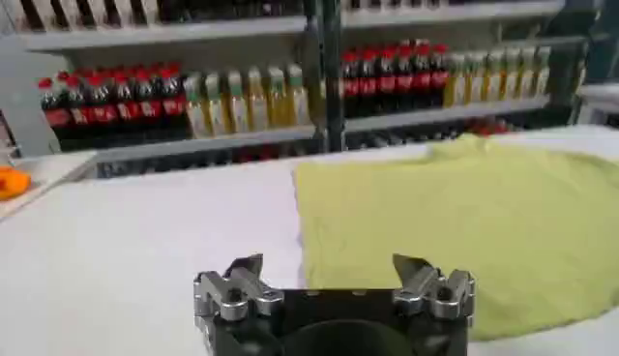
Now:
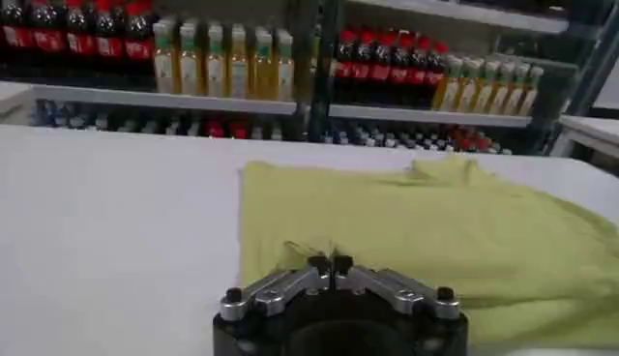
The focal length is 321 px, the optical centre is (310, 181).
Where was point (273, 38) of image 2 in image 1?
[285, 74]
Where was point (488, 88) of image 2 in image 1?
[497, 76]
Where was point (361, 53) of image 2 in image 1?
[366, 70]
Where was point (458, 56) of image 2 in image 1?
[461, 53]
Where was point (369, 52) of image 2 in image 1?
[374, 67]
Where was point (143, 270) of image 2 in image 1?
[205, 263]
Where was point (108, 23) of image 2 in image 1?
[148, 90]
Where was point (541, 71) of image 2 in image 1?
[548, 49]
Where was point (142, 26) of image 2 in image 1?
[175, 86]
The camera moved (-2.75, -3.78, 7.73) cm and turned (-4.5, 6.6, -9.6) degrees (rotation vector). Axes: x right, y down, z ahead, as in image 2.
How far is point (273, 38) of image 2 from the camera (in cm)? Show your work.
Match in image 1: (285, 74)
Lens distortion: small
Without the rotation = (285, 74) rotated by (4.5, -6.6, 9.6) degrees = (267, 38)
Disparity in x = 267 - 273 = -6 px, too small to triangulate
Depth by eye ~ 103.3 cm
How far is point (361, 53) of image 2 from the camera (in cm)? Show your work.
Match in image 1: (366, 70)
Lens distortion: small
Without the rotation = (366, 70) rotated by (4.5, -6.6, 9.6) degrees = (350, 51)
Disparity in x = 350 - 361 = -11 px
Pixels from centre = 350 - 310 = 40 px
Depth = (focal length * move right - pixels from centre * move ahead) / disparity = (321 * (-2.75) - 40 * 7.73) / (-11) = (-882.75 - 309.2) / (-11) = -1191.95 / (-11) = 108.4 cm
